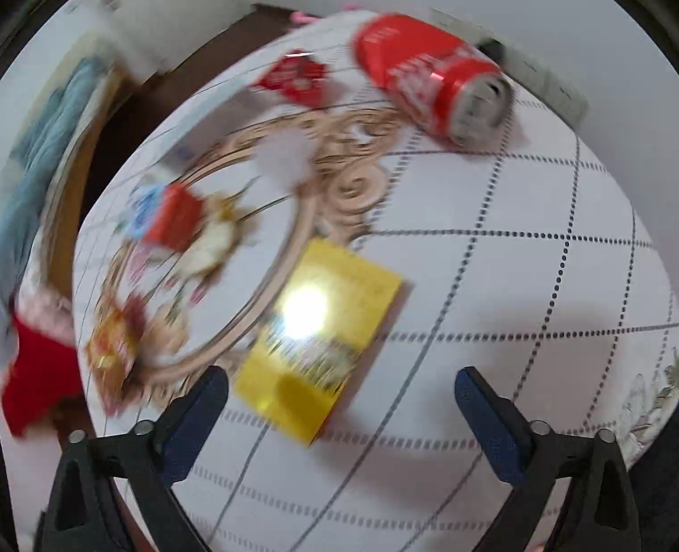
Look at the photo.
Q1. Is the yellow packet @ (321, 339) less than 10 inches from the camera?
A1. Yes

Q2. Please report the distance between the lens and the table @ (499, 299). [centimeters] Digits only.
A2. 12.2

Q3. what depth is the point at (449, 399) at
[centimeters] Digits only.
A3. 11.8

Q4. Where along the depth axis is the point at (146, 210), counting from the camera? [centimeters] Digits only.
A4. 17.7

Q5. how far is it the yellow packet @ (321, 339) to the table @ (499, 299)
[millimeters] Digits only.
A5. 93

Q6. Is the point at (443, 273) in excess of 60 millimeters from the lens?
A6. Yes

